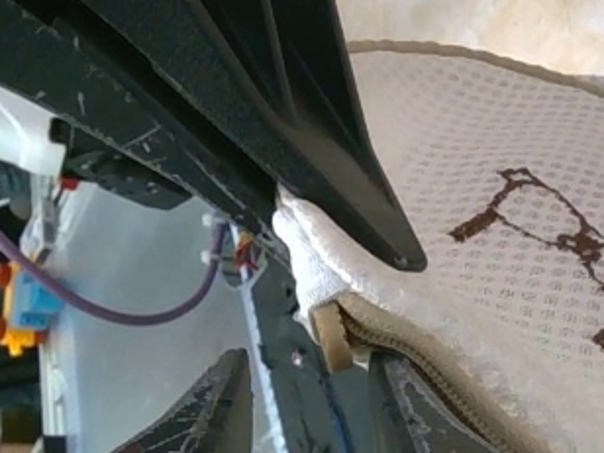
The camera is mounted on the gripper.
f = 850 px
I'm wondering how far the surface at 352,26 is from the surface at 79,448. Measure in m. Just the number. 0.519
Can you tell me whether the surface at 79,448 or the surface at 352,26 is closer to the camera? surface at 352,26
Is the surface at 546,246 in excess of 0.4 m from the lens? No
In this picture, how far from the camera is the surface at 289,42? Measure in m. Just the number. 0.187
Estimate the camera's range to the surface at 373,238. Measure in m. Just the number. 0.161
